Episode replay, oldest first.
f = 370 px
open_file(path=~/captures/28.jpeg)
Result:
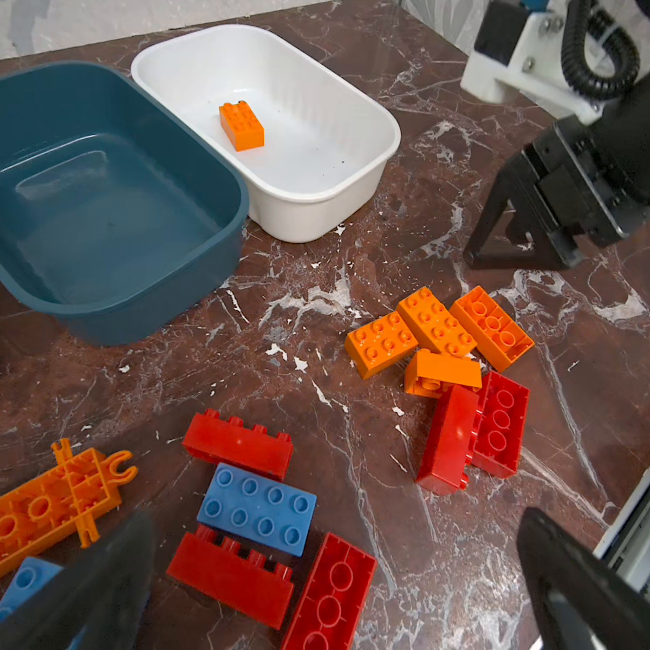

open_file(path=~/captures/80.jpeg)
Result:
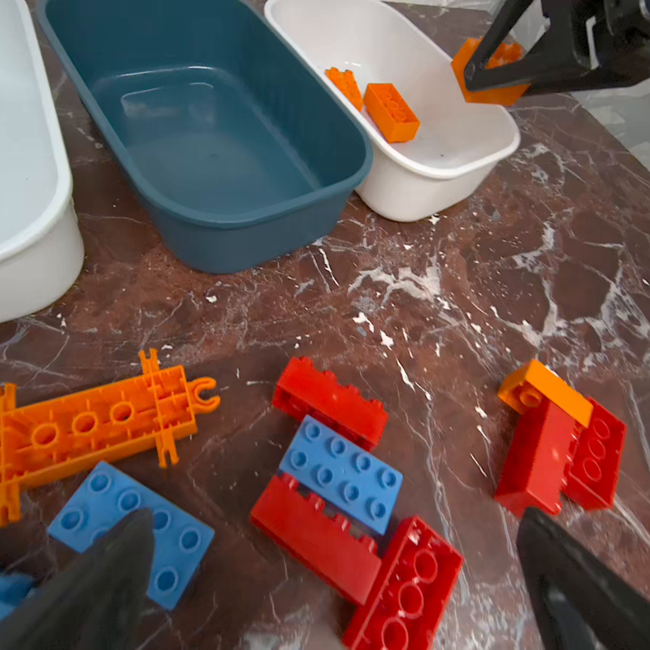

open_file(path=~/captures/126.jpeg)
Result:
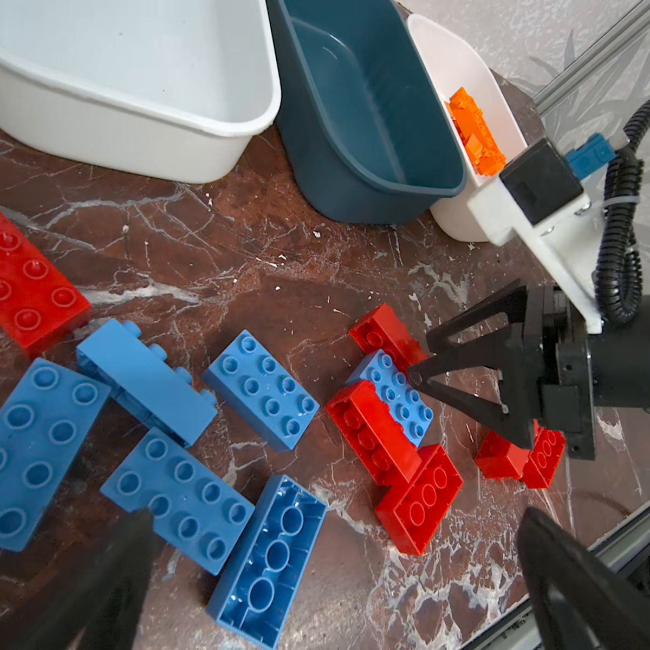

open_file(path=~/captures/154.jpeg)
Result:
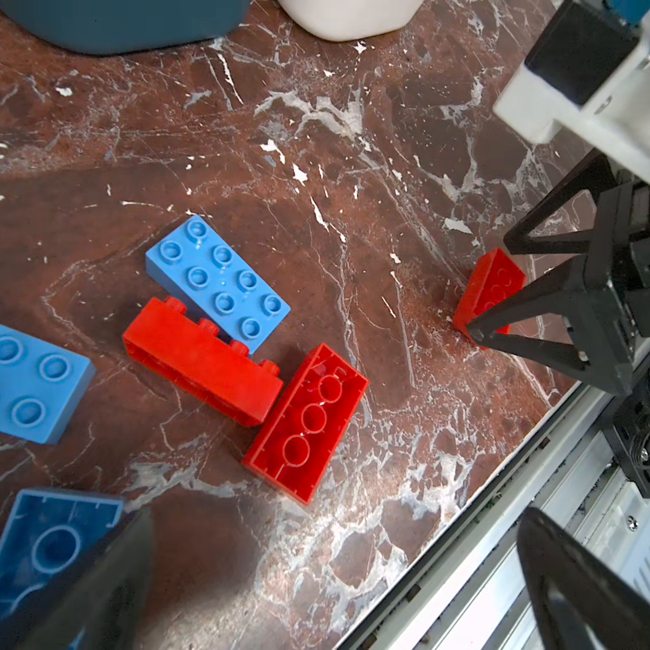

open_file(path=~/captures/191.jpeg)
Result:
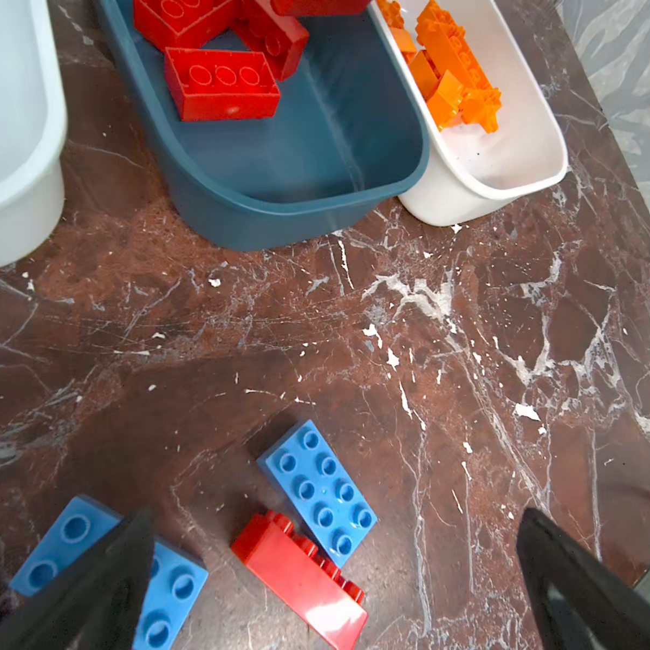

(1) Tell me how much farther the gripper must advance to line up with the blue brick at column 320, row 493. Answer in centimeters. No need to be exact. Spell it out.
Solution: Seven centimetres.
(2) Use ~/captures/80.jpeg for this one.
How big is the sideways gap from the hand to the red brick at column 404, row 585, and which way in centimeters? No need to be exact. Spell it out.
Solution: Right four centimetres.
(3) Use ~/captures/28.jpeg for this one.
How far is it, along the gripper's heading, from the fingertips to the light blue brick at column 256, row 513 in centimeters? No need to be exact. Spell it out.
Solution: Eight centimetres.
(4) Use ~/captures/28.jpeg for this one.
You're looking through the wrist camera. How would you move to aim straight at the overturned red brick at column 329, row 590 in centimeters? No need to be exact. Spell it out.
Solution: Left zero centimetres and down thirteen centimetres.
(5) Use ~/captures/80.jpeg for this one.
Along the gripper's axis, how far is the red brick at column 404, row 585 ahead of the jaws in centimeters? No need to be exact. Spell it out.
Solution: Four centimetres.
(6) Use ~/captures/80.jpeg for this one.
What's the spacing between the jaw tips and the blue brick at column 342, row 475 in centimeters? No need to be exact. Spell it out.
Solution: Eleven centimetres.
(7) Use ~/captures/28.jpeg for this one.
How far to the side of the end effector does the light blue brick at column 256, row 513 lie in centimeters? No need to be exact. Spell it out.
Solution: Left four centimetres.
